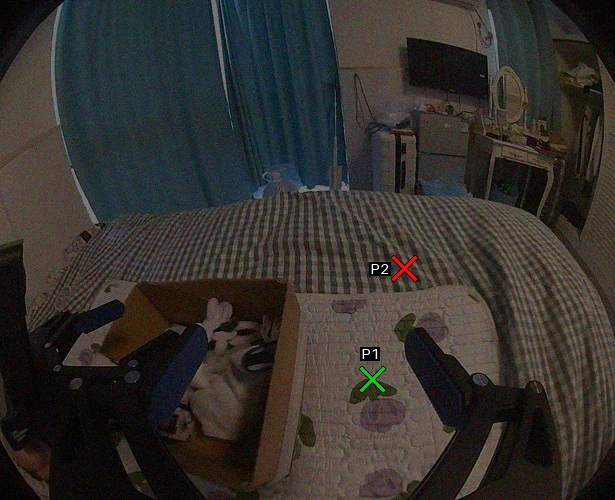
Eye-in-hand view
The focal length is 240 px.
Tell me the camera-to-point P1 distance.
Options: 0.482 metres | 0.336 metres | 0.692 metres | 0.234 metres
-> 0.234 metres
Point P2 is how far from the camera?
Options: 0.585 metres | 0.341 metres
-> 0.341 metres
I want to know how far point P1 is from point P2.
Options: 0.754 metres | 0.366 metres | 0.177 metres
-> 0.177 metres
